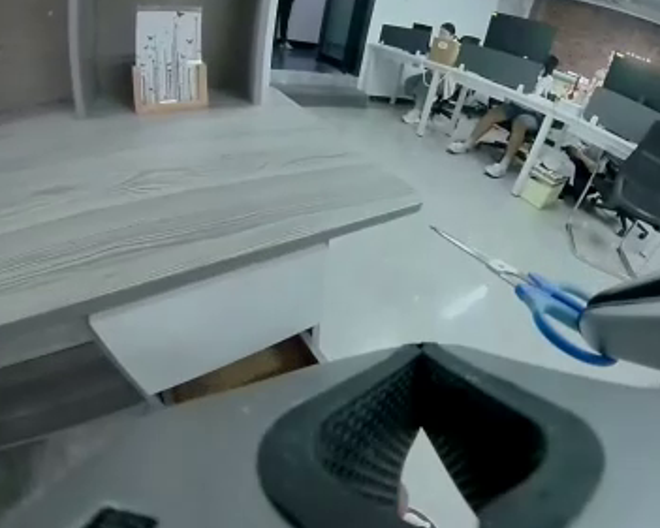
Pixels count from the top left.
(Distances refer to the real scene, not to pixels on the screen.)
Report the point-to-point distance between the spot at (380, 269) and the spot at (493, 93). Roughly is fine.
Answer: That's roughly 1.74 metres.
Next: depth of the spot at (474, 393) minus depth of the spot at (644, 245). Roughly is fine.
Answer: Close to -1.36 metres.
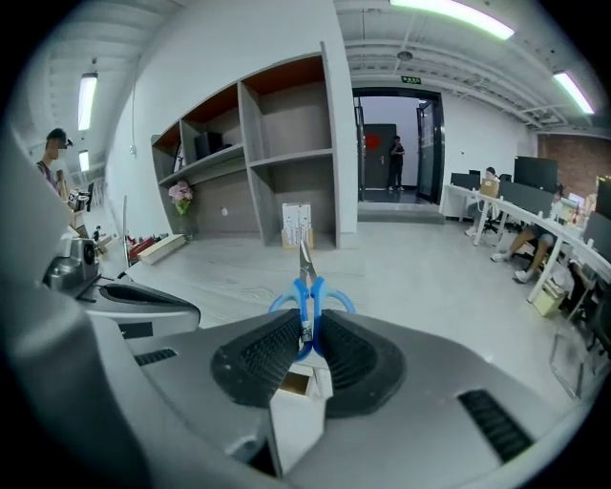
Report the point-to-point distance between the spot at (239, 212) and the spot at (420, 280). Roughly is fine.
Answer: That's roughly 1.54 metres.
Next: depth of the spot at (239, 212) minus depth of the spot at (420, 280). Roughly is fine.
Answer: Close to -0.52 metres.
